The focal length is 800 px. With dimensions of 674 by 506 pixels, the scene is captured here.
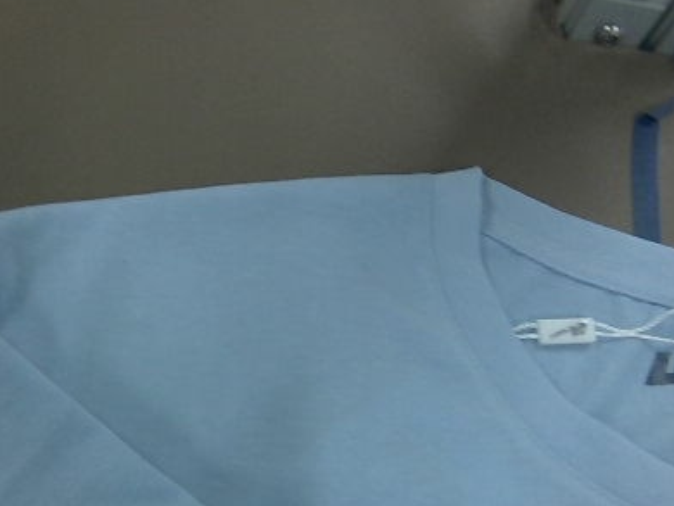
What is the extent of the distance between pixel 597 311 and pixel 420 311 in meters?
0.059

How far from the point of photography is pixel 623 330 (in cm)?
26.5

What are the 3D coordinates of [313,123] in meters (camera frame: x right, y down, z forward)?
(-0.008, -0.045, 0.285)

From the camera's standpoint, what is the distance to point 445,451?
235mm

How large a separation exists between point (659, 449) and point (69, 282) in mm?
186

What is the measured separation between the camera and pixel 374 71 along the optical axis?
0.301 m

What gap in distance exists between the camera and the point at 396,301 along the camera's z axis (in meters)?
0.256

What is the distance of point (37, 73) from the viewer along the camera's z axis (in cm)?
27.4

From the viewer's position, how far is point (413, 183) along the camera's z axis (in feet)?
0.916

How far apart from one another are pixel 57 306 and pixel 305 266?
0.253 ft

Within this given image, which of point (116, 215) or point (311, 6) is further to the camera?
point (311, 6)

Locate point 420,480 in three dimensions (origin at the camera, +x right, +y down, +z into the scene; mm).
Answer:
(24, 66, 229)

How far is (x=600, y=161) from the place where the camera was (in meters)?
0.300

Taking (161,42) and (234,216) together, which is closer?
(234,216)

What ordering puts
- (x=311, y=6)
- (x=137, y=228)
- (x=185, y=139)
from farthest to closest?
1. (x=311, y=6)
2. (x=185, y=139)
3. (x=137, y=228)

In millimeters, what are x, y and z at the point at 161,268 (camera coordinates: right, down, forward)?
(-54, 5, 247)

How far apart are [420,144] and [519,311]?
0.069 metres

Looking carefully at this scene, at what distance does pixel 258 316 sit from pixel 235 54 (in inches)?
4.09

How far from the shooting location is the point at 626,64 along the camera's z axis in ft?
1.066

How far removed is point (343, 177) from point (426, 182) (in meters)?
0.029

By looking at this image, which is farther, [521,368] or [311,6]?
[311,6]

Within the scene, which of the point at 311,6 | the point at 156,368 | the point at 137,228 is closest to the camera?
the point at 156,368

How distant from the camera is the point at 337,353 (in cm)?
24.4
